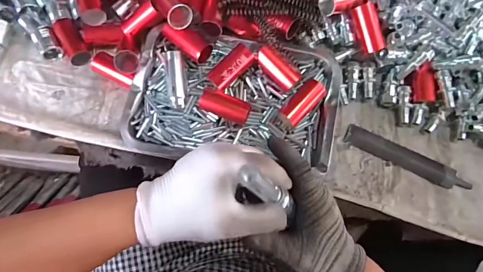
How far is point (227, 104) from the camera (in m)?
0.40
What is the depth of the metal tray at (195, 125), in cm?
41.9
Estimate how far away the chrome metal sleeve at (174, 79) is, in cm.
42.1
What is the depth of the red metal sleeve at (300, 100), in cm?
41.9
